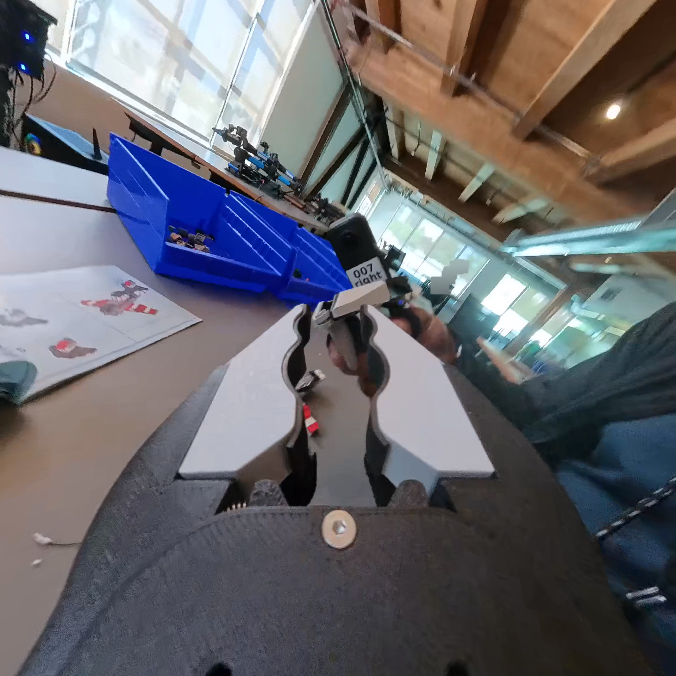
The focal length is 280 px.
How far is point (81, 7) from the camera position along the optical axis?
1.923 metres

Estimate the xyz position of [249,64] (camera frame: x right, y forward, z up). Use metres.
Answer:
(-1.008, 3.243, 3.122)

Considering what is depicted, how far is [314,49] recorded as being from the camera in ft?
12.738

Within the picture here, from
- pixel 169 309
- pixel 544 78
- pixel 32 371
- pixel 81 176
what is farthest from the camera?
pixel 544 78

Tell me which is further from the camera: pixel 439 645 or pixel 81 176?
pixel 81 176

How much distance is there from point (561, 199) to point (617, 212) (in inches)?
29.45

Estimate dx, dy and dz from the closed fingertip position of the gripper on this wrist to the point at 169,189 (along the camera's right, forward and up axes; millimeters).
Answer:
(-338, 416, 282)

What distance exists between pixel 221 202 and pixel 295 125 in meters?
4.957

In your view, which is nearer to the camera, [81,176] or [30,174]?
[30,174]

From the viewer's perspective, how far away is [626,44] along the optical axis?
2.516 metres

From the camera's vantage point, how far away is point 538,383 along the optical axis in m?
0.379

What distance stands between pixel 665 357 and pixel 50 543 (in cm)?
44.7

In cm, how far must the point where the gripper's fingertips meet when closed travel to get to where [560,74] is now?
428.3

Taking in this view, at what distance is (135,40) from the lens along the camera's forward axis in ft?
7.456

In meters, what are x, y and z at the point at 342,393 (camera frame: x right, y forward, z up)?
(0.006, 0.403, -0.079)

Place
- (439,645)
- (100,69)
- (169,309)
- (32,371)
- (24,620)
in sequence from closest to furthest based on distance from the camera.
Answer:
(439,645) < (24,620) < (32,371) < (169,309) < (100,69)

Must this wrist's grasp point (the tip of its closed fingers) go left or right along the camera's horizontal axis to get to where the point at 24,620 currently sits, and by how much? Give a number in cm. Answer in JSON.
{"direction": "left", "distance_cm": 13.0}

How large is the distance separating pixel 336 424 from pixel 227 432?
277 mm

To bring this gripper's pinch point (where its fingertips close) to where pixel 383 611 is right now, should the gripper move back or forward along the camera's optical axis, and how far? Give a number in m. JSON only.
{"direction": "back", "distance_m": 0.111}

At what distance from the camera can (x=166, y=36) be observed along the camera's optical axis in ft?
7.956

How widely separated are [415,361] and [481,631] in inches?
2.58

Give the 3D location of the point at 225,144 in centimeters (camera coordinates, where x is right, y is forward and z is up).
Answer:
(-141.9, 357.7, 244.0)

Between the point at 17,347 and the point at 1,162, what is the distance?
0.417 meters

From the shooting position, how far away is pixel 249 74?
331.7cm

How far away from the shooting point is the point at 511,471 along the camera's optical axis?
6.3cm

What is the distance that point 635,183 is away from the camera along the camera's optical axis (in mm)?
3751
